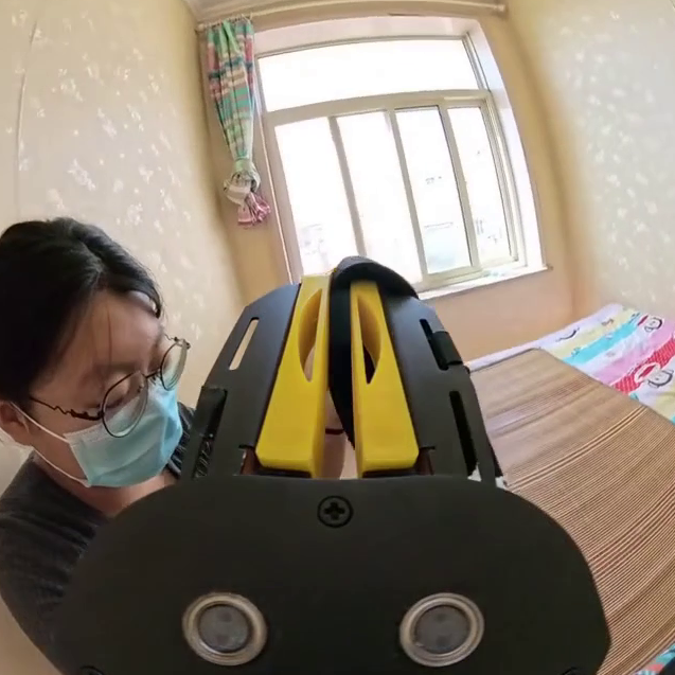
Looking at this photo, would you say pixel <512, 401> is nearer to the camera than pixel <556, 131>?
yes
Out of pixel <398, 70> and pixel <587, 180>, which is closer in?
pixel <587, 180>
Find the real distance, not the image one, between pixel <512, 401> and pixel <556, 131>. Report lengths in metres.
1.68
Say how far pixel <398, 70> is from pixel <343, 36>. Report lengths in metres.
0.44
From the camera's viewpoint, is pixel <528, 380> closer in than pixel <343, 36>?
yes
